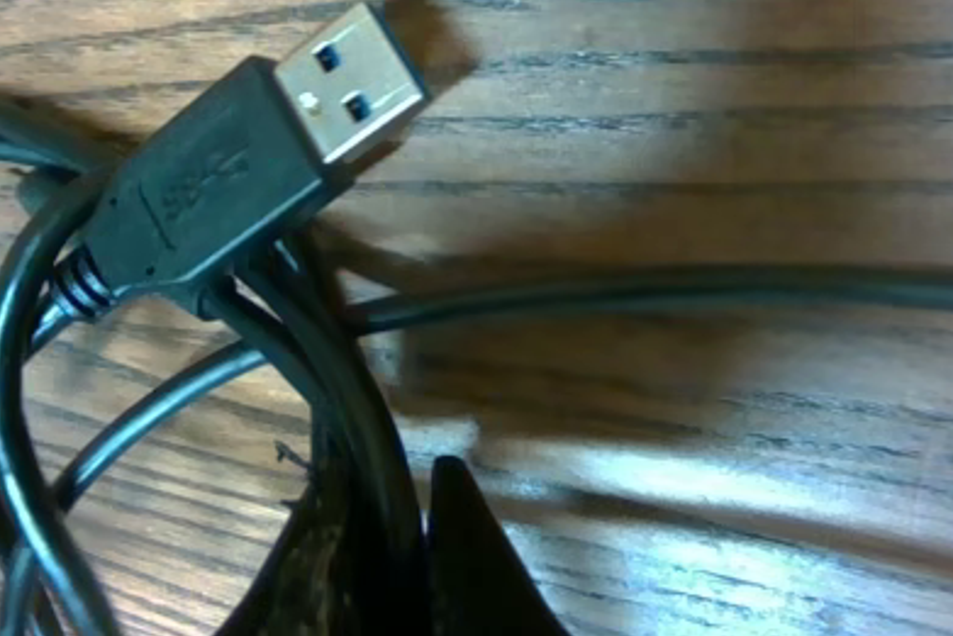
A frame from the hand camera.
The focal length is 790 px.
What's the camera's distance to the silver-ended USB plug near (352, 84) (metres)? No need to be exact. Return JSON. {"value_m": 0.08}
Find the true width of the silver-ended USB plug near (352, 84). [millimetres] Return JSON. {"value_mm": 12}
